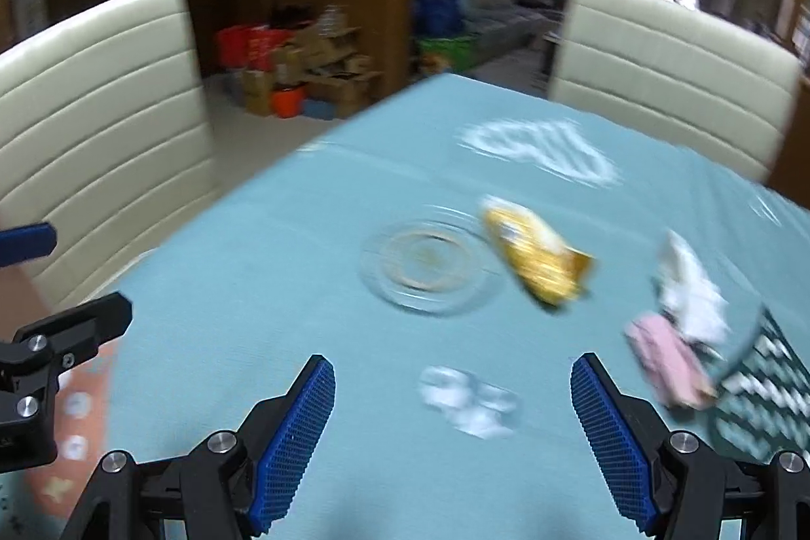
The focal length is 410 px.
Q: Answer false or true: the yellow snack wrapper seen at (549,267) is to the right of the white tissue seen at (691,300). Return JSON.
A: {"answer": "false"}
Q: To set a sponge in the opposite half of the image from the white tissue seen at (691,300), should the robot put it in the left or right half? Return JSON.
A: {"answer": "left"}
